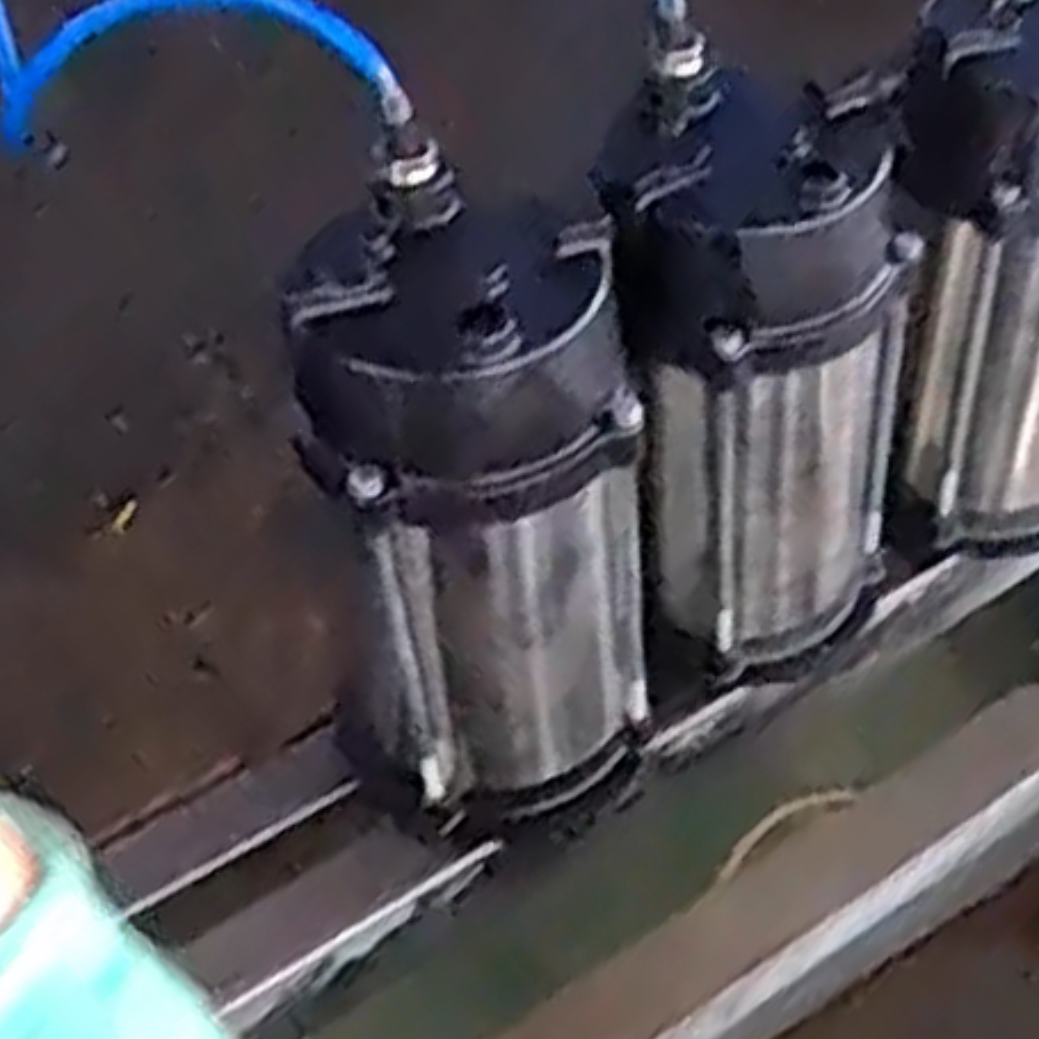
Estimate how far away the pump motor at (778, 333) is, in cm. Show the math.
Edges: (704, 64), (786, 660)
Actual size ≈ 25.8 cm
Size in pixels = √((786 − 704)² + (660 − 64)²) = 602 px
Focal length ≈ 1670 px
Distance from the camera = focal length × actual size ÷ size in pixels = 1670 × 25.8 ÷ 602 = 71.6 cm
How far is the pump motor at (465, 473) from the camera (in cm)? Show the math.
Edges: (411, 119), (542, 813)
Actual size ≈ 28.2 cm
Size in pixels = √((542 − 411)² + (813 − 119)²) = 706 px
Distance from the camera = focal length × actual size ÷ size in pixels = 1670 × 28.2 ÷ 706 = 66.7 cm
